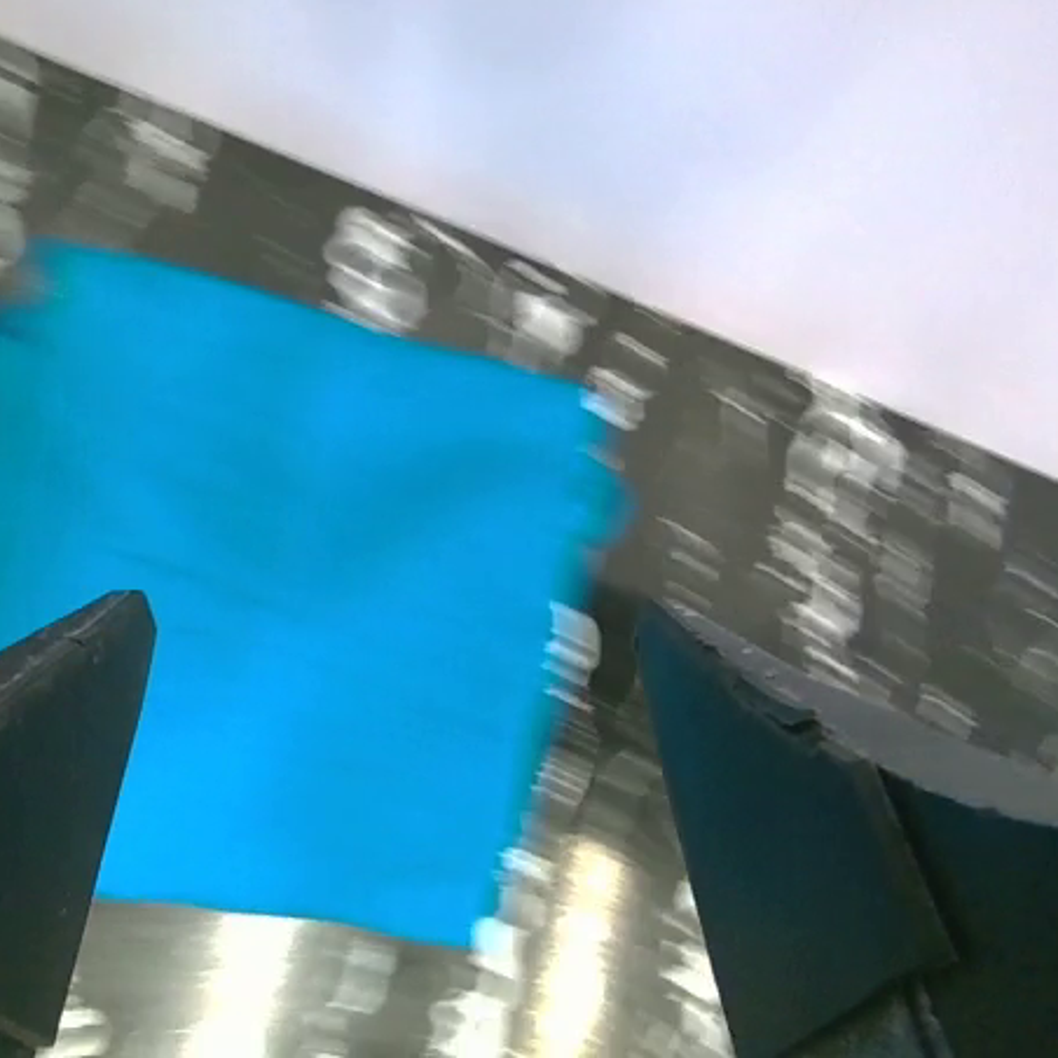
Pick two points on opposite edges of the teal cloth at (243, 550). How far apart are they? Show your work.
Real span ≈ 22.9 cm
Edges: (141, 900), (315, 309)
Apparent span = √((315 − 141)² + (900 − 309)²) = 616 px
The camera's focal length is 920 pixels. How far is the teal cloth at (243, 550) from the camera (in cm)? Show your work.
Depth = focal length × real span ÷ apparent span = 920 × 22.9 ÷ 616 = 34.2 cm
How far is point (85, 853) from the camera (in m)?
0.122
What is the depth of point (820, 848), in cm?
8.9
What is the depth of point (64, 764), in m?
0.112
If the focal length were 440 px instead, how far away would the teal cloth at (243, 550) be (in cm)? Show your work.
Depth = focal length × real span ÷ apparent span = 440 × 22.9 ÷ 616 = 16.4 cm
